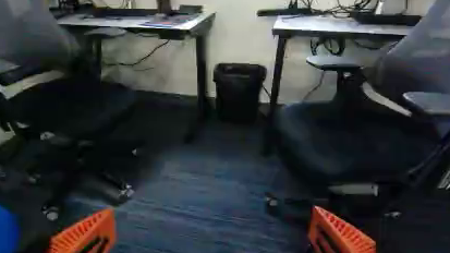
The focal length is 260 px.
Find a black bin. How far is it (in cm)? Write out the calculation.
Pixel: (239, 81)
Edge pixels: (237, 122), (240, 64)
Apparent size = sqrt((240 - 237)^2 + (122 - 64)^2) = 58 px
Physical size ≈ 42.0 cm
Depth = focal length * physical size / apparent size = 260 * 42.0 / 58 = 188.3 cm
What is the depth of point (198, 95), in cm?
201.7
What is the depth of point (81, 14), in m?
1.821
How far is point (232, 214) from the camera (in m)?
1.294
